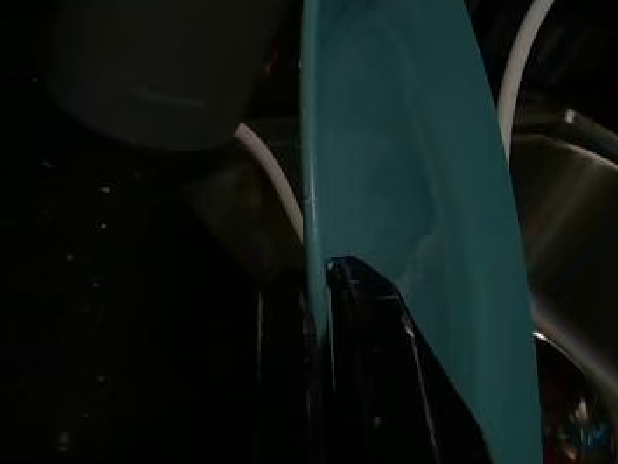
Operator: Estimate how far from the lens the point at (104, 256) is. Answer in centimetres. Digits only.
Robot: 28.6
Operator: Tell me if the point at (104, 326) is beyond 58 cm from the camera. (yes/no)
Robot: No
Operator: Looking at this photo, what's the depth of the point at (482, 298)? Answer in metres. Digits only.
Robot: 0.227
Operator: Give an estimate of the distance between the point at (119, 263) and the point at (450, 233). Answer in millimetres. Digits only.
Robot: 136
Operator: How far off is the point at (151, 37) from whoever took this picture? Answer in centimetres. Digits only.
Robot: 33.8
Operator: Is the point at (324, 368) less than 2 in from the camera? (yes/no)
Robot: No
